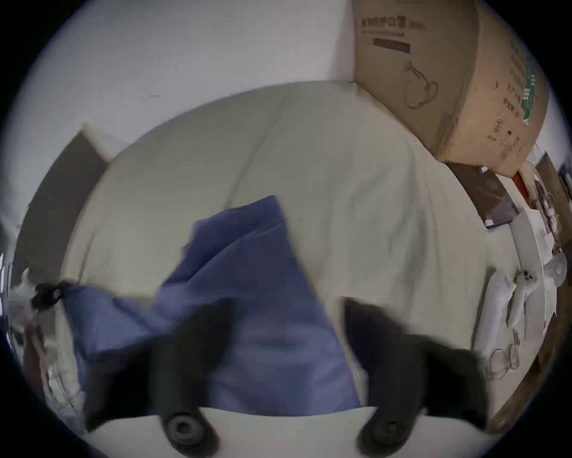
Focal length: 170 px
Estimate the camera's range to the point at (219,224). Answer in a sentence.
The estimated depth of the point at (219,224) from the camera is 20 centimeters.

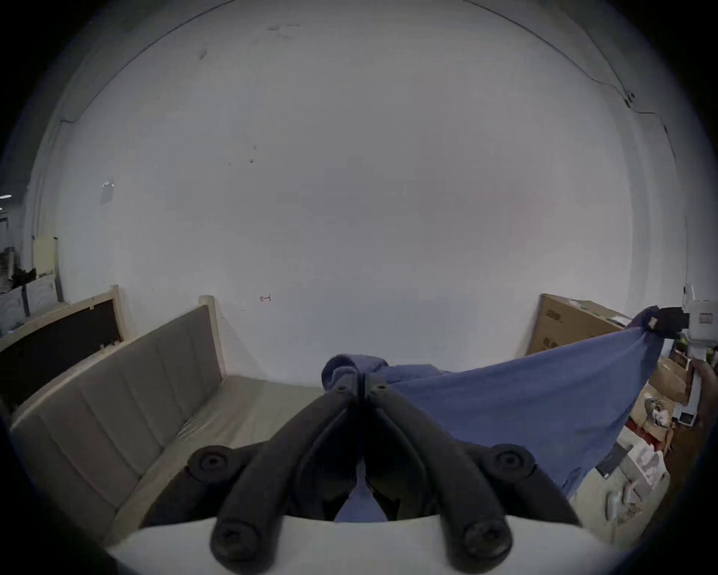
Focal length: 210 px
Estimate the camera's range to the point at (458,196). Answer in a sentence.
The estimated depth of the point at (458,196) from the camera is 70 centimeters.

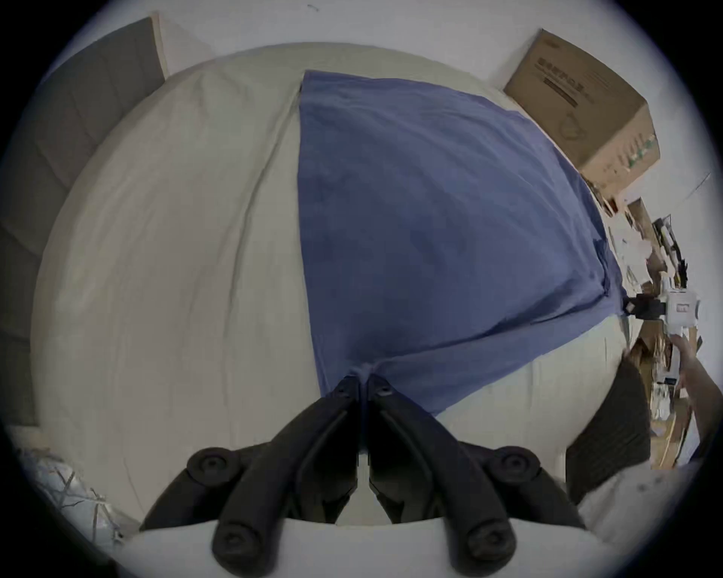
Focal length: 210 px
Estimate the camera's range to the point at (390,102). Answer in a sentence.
The estimated depth of the point at (390,102) from the camera is 22 centimeters.

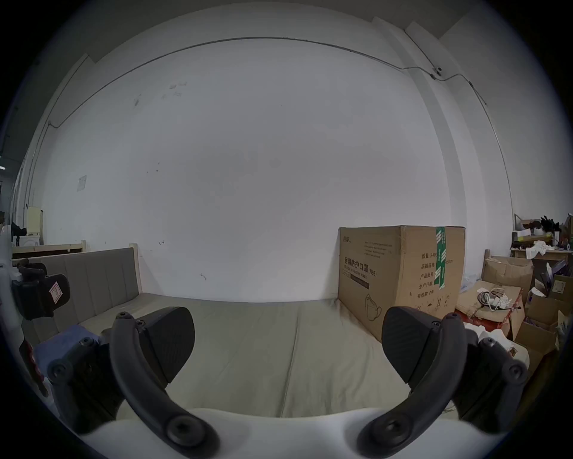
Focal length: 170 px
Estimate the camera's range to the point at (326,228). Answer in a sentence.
The estimated depth of the point at (326,228) from the camera is 112 centimeters.

